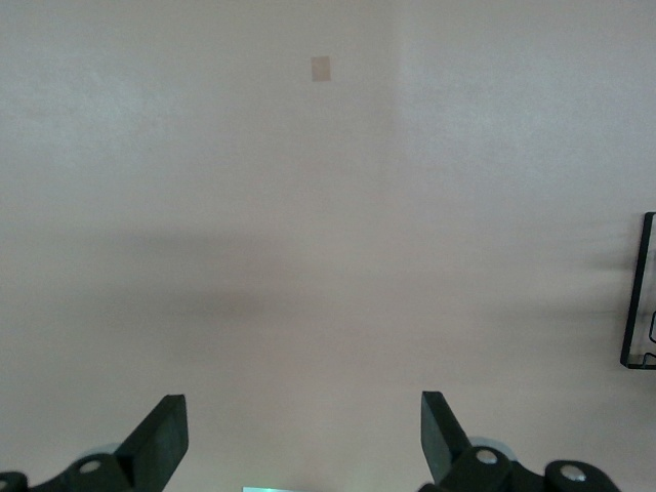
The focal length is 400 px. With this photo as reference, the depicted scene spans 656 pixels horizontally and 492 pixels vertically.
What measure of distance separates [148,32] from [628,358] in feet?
2.63

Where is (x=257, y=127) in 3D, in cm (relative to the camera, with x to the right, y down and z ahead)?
(-9.7, -16.2, 52.4)

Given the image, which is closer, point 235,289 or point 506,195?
point 506,195

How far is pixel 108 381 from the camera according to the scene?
606mm

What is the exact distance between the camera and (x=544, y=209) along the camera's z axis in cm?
53.6

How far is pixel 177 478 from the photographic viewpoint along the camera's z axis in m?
0.64

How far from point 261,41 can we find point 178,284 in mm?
348

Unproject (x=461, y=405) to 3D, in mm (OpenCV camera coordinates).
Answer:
(197, 234, 597)

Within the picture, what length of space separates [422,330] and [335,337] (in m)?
0.13

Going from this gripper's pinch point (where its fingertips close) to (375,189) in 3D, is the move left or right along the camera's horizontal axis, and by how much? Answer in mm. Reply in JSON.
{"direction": "right", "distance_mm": 70}

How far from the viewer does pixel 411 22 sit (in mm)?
493

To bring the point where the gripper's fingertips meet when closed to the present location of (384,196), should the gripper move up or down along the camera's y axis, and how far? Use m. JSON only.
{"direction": "up", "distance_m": 0.135}

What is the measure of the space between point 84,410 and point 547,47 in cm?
84.0

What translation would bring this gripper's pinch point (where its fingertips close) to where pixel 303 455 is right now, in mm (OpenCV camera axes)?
(-33, 261, 458)

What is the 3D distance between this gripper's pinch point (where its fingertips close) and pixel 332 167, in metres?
0.41

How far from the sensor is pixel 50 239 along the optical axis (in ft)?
1.84

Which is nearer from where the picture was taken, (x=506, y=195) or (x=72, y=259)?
(x=506, y=195)

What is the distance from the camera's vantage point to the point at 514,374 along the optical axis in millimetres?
585

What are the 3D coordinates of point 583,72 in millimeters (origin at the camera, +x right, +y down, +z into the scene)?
(320, -226, 499)

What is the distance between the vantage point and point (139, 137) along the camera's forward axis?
0.53 metres

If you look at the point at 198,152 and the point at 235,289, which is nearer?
the point at 198,152

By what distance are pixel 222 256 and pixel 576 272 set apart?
497 millimetres

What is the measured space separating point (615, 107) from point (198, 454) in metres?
0.78

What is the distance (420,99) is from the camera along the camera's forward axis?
512mm

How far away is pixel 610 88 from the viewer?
0.50 metres
